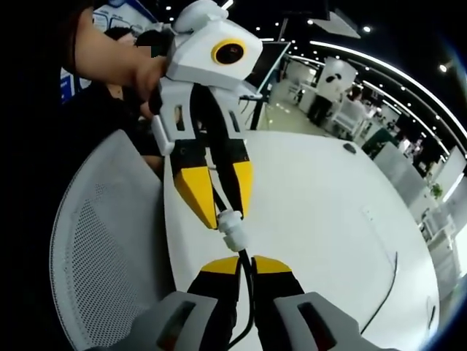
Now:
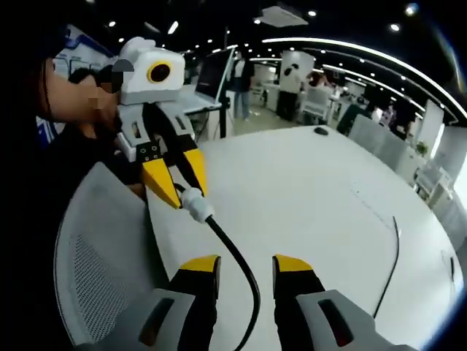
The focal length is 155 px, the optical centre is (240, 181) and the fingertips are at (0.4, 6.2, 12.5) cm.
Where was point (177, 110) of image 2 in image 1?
[233, 104]
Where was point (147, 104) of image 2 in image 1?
[198, 86]
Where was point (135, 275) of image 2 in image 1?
[137, 260]
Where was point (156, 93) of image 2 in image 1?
[215, 76]
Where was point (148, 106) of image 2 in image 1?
[199, 88]
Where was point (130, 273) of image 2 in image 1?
[133, 255]
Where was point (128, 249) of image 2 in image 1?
[134, 231]
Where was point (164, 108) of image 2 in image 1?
[218, 97]
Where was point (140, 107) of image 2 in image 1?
[189, 88]
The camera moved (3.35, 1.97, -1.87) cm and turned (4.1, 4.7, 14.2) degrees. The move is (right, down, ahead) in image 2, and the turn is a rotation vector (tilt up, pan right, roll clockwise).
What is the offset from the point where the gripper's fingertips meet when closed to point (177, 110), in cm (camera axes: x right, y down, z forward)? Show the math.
Match in image 1: (233, 104)
Lens distortion: too large to triangulate
Depth by eye ≈ 16.6 cm
Right of the camera ≈ -7.8 cm
Down from the camera ≈ -8.8 cm
From the fingertips = (right, down, depth) − fingertips = (-7.8, -8.8, 16.6) − (0.4, 6.2, 12.5) = (-8.2, -15.0, 4.1) cm
Between the fingers? no
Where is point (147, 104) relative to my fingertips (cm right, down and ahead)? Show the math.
Match in image 1: (198, 86)
Lens distortion: too large to triangulate
Depth by eye ≈ 14.7 cm
Right of the camera ≈ -11.3 cm
Down from the camera ≈ -9.4 cm
From the fingertips = (right, down, depth) − fingertips = (-11.3, -9.4, 14.7) − (0.4, 6.2, 12.5) = (-11.7, -15.6, 2.2) cm
Between the fingers? no
